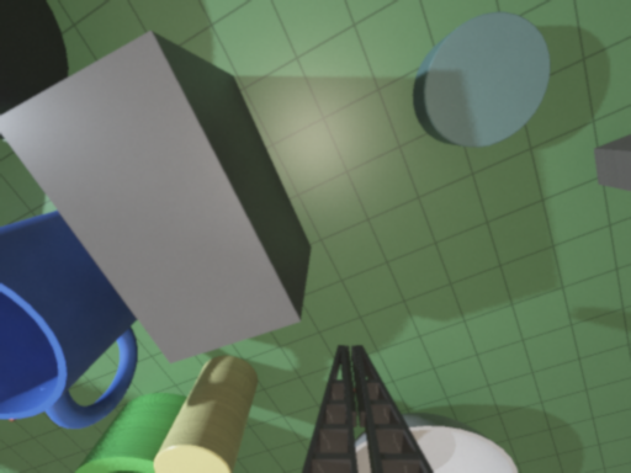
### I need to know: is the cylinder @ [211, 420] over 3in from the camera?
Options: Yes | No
Yes

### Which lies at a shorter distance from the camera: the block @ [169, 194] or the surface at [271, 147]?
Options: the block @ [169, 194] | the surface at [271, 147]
the block @ [169, 194]

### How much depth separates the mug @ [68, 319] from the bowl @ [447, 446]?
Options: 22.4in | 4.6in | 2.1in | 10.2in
4.6in

